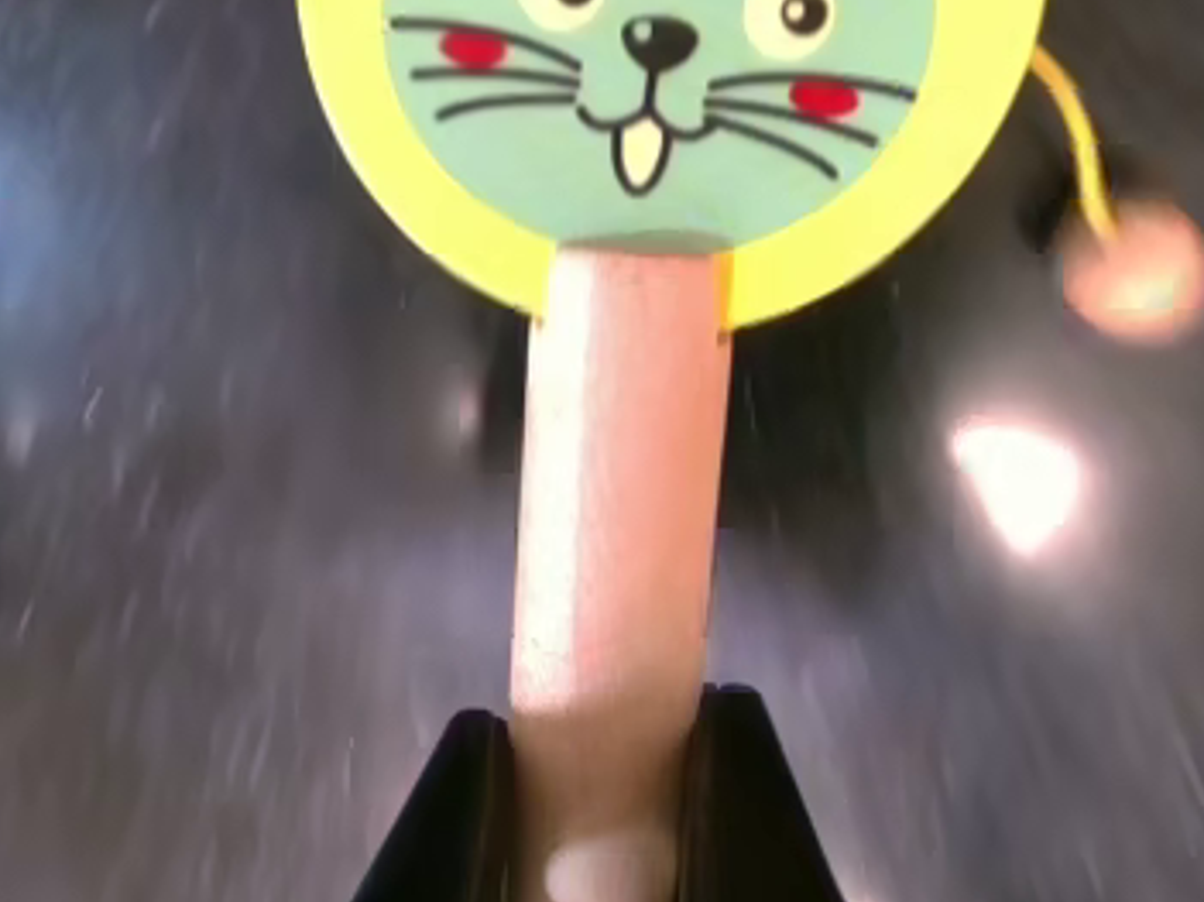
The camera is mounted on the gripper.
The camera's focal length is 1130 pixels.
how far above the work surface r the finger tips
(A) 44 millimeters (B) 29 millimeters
B

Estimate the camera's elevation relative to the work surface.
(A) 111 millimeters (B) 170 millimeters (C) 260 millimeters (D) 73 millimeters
A

